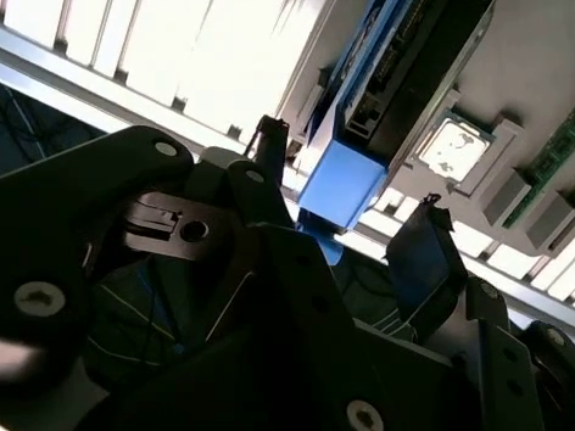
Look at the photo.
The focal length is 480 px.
<question>How far is the spot at (429, 251) from me, looking through this camera?</question>
<answer>137 mm</answer>
<question>Is it the case that the spot at (491, 87) lies farther from the camera than the spot at (32, 104)? Yes or no?</question>
<answer>no</answer>
<question>Nearer to camera: the spot at (243, 257), or the spot at (553, 1)?</question>
<answer>the spot at (243, 257)</answer>
<question>If you measured straight from the spot at (491, 87) to the spot at (571, 1) with a ruler, what would you get?</question>
<answer>59 mm</answer>
<question>how far away is the spot at (571, 1) from the camera in this shot</question>
<answer>257 mm</answer>
